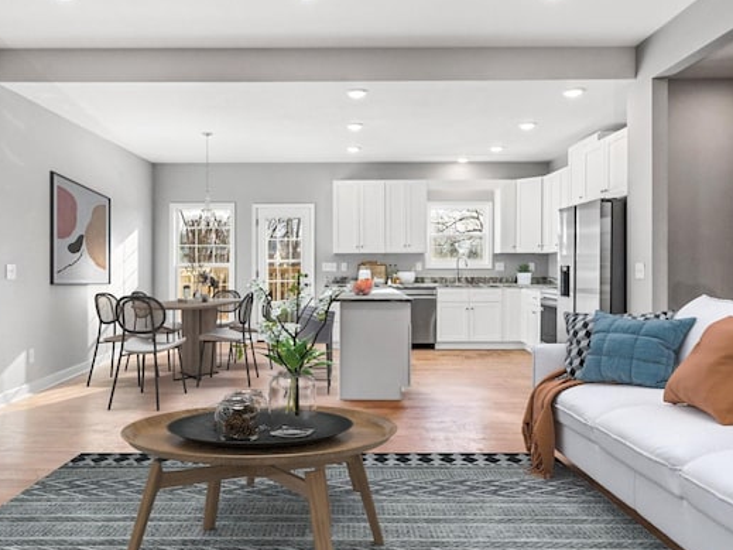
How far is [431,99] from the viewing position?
582cm

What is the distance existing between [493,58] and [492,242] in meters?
4.58

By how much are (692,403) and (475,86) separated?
3305mm

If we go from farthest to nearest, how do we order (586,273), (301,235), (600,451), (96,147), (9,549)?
1. (301,235)
2. (96,147)
3. (586,273)
4. (600,451)
5. (9,549)

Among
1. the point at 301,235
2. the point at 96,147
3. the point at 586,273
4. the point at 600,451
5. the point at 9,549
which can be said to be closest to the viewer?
the point at 9,549

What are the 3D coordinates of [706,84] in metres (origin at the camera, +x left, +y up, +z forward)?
(-2.41, 1.35, 4.89)

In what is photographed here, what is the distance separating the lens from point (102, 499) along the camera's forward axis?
297 cm

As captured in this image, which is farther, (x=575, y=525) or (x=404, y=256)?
(x=404, y=256)

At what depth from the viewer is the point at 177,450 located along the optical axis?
214cm

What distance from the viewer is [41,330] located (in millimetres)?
5789

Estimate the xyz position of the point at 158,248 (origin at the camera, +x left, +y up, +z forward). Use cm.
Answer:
(292, 38, 934)

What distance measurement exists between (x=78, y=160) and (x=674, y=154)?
212 inches

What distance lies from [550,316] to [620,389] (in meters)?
4.61

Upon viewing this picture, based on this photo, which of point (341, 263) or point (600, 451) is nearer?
point (600, 451)

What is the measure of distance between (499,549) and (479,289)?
6.48 metres

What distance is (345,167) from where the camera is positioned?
937 centimetres

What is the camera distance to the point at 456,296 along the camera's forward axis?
28.9 ft

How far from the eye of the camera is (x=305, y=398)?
2.57m

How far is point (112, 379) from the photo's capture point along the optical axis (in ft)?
20.6

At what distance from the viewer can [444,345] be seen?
29.1 ft

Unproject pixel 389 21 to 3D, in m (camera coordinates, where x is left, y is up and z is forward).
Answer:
(-0.15, 1.70, 4.54)

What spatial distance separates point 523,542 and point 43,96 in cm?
503

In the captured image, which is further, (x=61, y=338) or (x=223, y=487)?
(x=61, y=338)
